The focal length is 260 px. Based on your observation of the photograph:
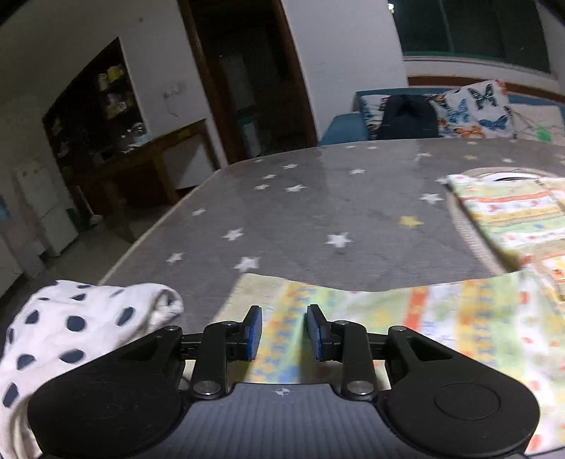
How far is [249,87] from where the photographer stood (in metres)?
3.157

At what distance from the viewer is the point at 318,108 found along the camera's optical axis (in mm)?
1799

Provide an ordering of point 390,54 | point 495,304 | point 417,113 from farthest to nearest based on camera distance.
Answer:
1. point 390,54
2. point 417,113
3. point 495,304

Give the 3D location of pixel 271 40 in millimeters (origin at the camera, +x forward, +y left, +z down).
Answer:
(2645, 173, -2736)

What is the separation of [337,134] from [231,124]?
4.643ft

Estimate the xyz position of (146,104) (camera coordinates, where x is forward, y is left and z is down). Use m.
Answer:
(2.079, 1.390, -1.446)

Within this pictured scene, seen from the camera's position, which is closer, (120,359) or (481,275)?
(120,359)

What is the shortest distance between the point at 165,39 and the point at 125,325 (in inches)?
103.70

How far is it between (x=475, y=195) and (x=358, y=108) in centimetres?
179.6

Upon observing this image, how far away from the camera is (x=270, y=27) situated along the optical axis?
2.529 m

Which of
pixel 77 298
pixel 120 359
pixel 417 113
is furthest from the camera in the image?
pixel 417 113

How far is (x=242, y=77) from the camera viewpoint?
3.095 meters

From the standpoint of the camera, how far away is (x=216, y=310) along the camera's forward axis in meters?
0.203

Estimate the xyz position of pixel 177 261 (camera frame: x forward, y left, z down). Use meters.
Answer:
(0.287, 0.125, 0.015)

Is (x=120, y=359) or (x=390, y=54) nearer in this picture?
(x=120, y=359)

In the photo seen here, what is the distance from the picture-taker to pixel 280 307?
0.595ft

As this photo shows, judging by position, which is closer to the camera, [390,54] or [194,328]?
[194,328]

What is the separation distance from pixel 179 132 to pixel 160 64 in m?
0.916

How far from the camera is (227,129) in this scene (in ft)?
7.063

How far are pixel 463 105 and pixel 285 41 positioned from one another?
1.363 m

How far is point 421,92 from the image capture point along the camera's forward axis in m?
1.381

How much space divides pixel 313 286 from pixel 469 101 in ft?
6.184

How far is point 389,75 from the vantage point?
1498mm
